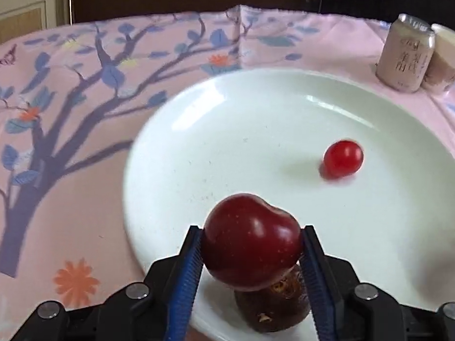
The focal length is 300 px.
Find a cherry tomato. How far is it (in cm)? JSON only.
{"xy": [343, 159], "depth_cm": 21.4}
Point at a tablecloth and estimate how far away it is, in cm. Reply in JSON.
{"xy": [9, 181], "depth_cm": 19.6}
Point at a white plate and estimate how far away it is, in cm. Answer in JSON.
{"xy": [254, 111], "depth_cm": 26.4}
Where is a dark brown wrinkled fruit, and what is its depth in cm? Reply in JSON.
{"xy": [274, 303], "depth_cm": 13.3}
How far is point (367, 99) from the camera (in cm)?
27.3
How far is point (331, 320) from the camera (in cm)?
7.1
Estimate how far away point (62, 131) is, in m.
0.241
